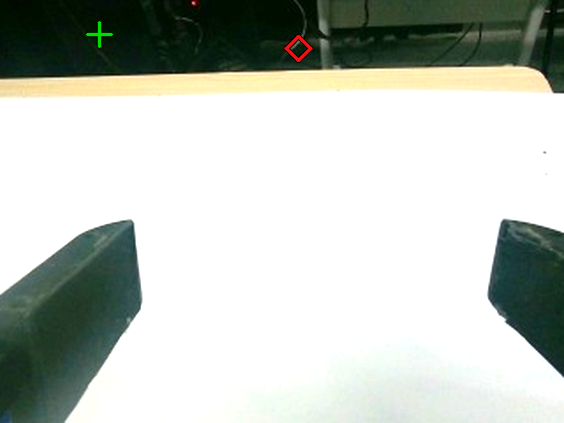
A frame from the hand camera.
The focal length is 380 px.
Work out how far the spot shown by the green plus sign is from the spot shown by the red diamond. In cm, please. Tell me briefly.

approx 80.3 centimetres

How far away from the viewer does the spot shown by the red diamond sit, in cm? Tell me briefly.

It's 167.7 centimetres away.

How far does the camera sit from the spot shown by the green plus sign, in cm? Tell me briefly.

About 143.0 centimetres.

